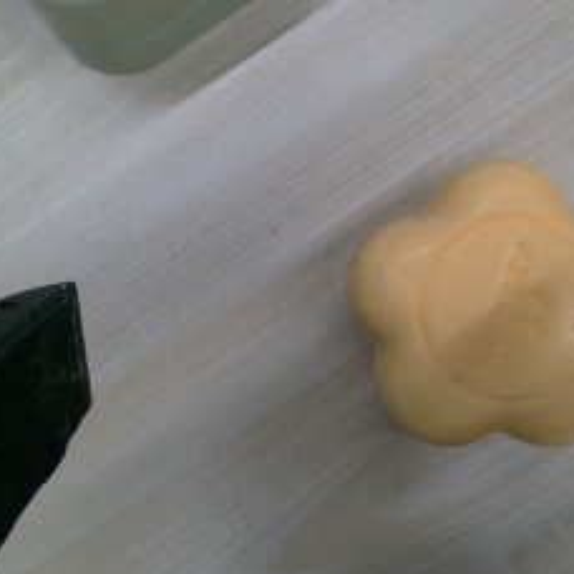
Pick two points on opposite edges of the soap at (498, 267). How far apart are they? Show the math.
Physical size: about 5.7 cm
Edges: (498, 162), (498, 431)
Size in pixels = 431 - 162 = 269 px
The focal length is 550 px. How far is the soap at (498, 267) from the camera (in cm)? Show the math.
Distance = focal length * physical size / size in pixels = 550 * 5.7 / 269 = 11.7 cm
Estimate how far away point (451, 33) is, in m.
0.15
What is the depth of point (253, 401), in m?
0.15
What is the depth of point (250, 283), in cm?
14.8
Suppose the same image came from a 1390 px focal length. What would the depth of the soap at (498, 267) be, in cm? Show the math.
Distance = focal length * physical size / size in pixels = 1390 * 5.7 / 269 = 29.5 cm
